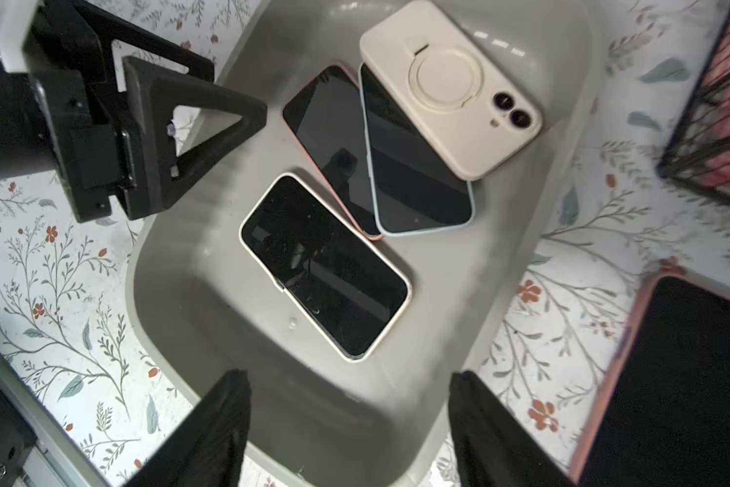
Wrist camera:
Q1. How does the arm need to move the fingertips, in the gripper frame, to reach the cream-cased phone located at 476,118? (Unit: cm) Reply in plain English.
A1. The move is 9 centimeters right, 3 centimeters up and 19 centimeters forward.

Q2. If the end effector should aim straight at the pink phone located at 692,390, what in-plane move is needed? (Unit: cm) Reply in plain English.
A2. Correction is 21 centimeters right and 10 centimeters down.

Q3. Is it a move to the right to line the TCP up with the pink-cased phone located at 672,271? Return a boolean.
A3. True

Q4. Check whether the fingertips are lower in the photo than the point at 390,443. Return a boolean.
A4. False.

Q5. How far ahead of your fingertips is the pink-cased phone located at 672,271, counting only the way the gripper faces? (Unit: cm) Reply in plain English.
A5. The pink-cased phone located at 672,271: 12 centimeters.

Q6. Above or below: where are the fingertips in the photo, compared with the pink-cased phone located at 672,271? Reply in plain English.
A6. The fingertips appear below the pink-cased phone located at 672,271 in the photo.

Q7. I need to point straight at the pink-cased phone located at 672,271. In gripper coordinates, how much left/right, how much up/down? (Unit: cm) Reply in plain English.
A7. The in-plane displacement from the gripper axis to the pink-cased phone located at 672,271 amounts to 21 centimeters right and 5 centimeters down.

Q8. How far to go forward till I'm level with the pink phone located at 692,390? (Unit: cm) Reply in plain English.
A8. About 7 centimeters, forward only.

